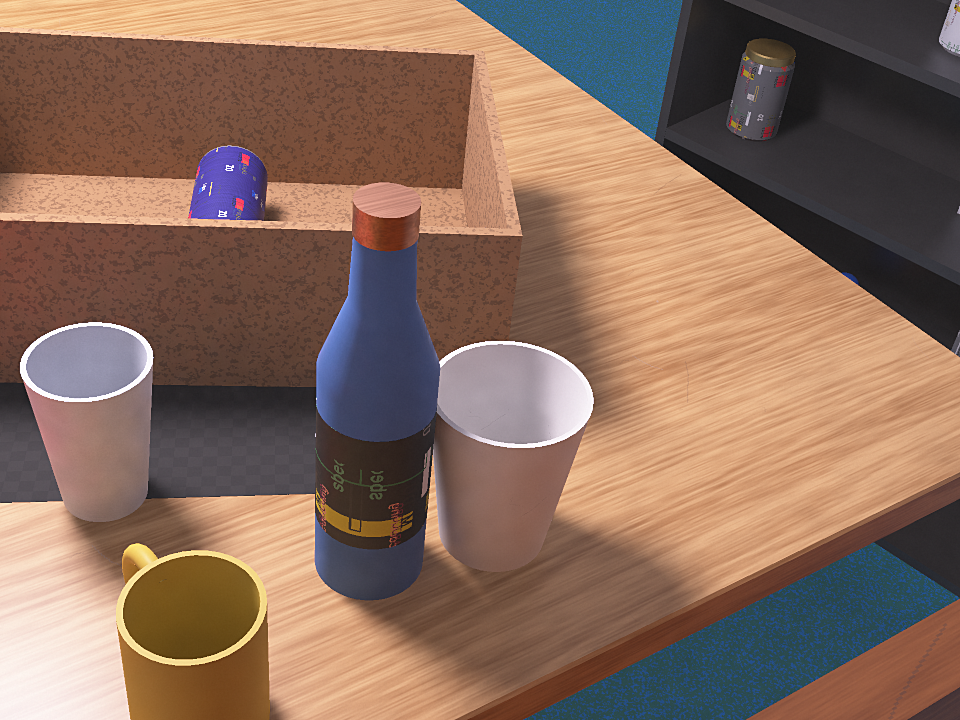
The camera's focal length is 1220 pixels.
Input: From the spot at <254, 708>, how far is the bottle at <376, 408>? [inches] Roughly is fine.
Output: 6 in
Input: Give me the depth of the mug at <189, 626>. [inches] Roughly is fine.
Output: 23 in
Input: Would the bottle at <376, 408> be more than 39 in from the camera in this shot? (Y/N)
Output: N
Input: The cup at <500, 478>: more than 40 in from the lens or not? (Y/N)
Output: N
